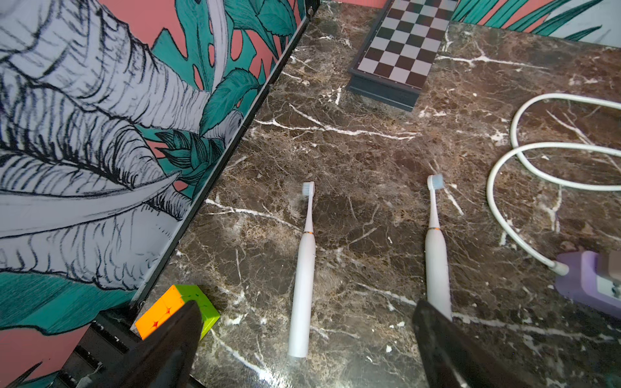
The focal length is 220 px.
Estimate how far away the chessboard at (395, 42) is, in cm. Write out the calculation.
Real size ~ 12.4 cm
Opposite edges: (370, 32), (434, 58)
Apparent size = sqrt((434 - 370)**2 + (58 - 32)**2) = 69 px
Distance from the camera = focal length * real size / apparent size = 220 * 12.4 / 69 = 39.5 cm
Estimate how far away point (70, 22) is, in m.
0.189
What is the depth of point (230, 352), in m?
0.277
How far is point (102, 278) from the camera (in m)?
0.298
